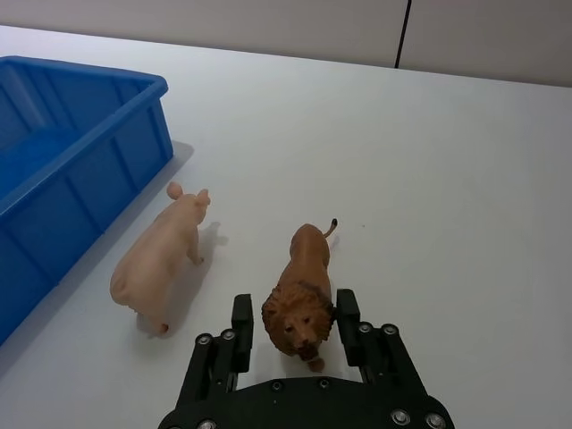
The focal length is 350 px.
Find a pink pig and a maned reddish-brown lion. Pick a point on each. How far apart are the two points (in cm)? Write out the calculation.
Pink pig: at (162, 263), depth ~ 19.6 cm
Maned reddish-brown lion: at (306, 259), depth ~ 17.3 cm
Difference in the image plane ~ 7.9 cm
Depth difference = 19.6 - 17.3 = 2.3 cm
Total distance = sqrt(difference in the image plane**2 + depth difference**2) = sqrt(7.9**2 + 2.3**2) = 8.2 cm
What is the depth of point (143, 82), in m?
0.292
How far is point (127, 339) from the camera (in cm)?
21.0
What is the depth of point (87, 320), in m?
0.219
